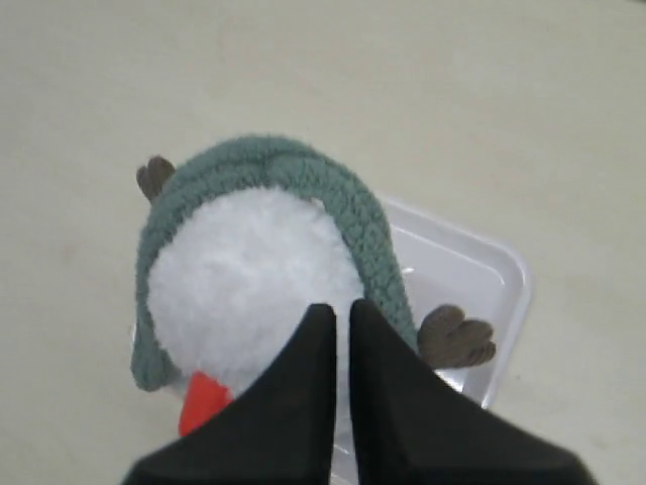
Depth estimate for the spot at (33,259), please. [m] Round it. Roughly 0.43 m
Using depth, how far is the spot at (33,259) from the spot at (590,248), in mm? Roughly 449 mm
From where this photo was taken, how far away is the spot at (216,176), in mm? Roughly 224 mm
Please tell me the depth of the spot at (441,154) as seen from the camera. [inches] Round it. Roughly 16 in
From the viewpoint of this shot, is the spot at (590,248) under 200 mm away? No
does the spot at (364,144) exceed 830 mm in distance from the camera No
